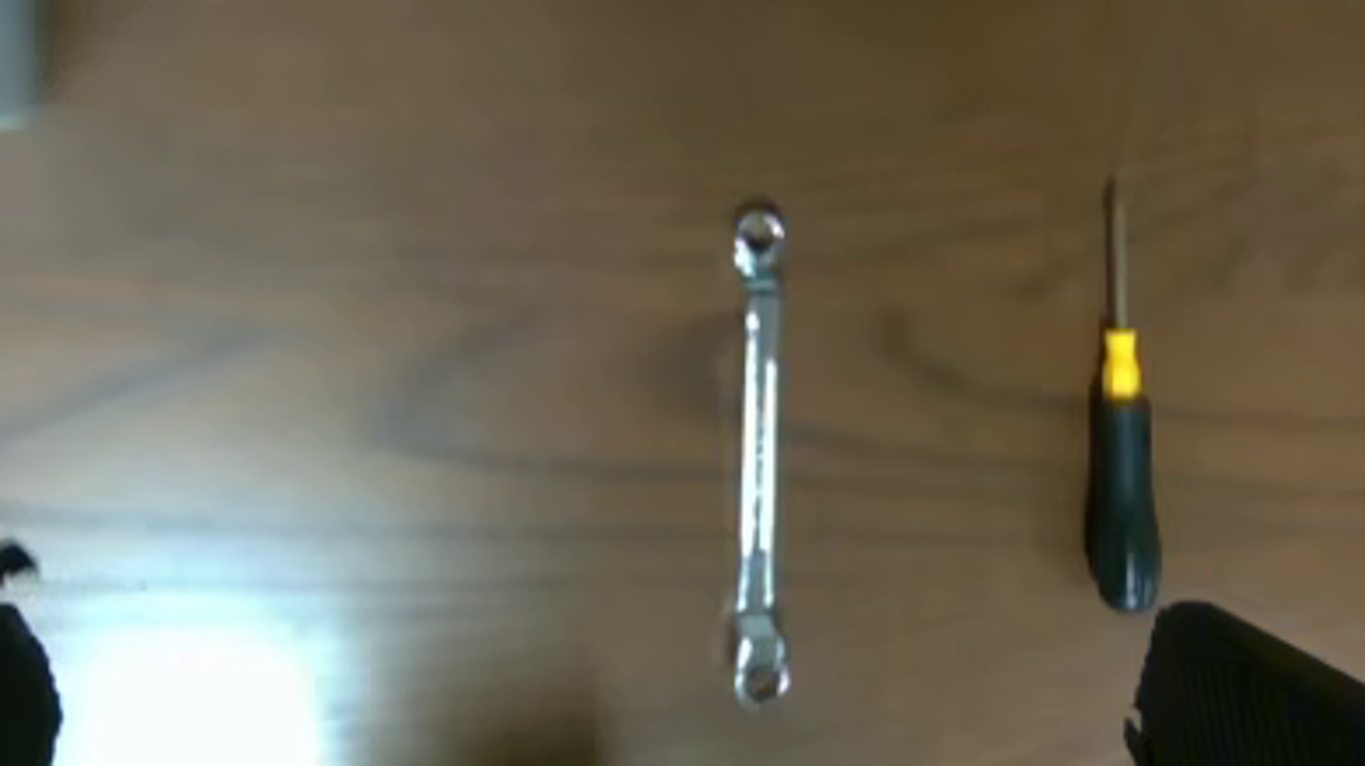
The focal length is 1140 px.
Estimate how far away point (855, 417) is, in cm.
39.2
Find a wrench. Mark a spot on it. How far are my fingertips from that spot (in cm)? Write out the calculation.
Where the fingertips would meet: pixel (582, 698), depth ~ 9.5 cm
Wrench: pixel (761, 652), depth ~ 39.2 cm
Ahead = object depth - fingertip depth = 39.2 - 9.5 = 29.7 cm
Right of the fingertips ~ 6.1 cm
Down from the fingertips ~ 9.3 cm
Straight-line distance = sqrt(ahead**2 + right**2 + down**2) = sqrt(29.7**2 + 6.1**2 + 9.3**2) = 31.7 cm
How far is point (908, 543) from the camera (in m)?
0.398
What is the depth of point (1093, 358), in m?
0.405
